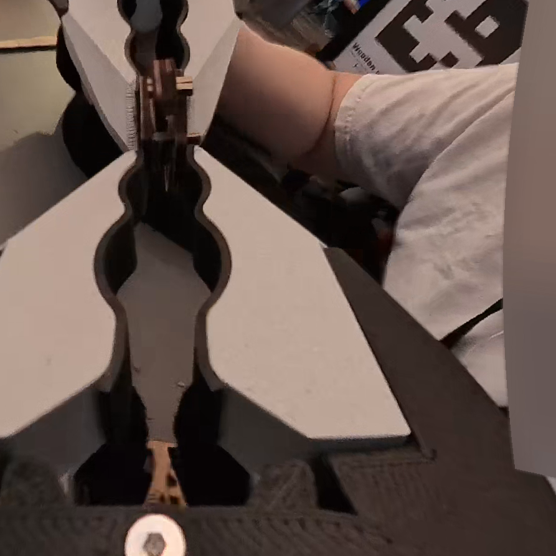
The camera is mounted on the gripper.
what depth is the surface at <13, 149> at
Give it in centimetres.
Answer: 22.1 centimetres
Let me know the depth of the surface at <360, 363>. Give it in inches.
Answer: 3.2 inches
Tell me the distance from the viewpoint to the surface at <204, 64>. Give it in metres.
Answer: 0.159 metres
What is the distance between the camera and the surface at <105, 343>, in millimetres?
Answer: 75 millimetres
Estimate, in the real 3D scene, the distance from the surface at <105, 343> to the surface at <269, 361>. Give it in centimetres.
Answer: 2.5 centimetres
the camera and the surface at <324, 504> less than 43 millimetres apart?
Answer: no
